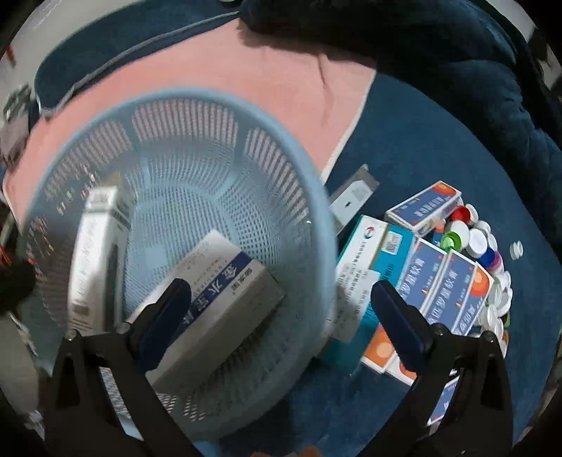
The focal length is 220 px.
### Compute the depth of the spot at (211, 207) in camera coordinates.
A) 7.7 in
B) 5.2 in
A

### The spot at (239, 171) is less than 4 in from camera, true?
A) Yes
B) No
B

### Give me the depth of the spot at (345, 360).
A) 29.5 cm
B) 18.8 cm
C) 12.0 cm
C

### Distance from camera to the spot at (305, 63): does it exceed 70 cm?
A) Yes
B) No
B

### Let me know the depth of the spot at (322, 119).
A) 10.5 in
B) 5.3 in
A

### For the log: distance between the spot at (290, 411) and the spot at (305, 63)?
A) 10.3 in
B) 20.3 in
B

